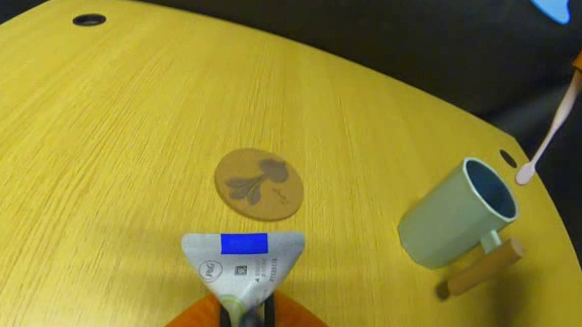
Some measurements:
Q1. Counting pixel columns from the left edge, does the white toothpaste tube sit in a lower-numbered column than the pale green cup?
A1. yes

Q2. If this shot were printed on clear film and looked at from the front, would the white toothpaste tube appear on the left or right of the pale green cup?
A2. left

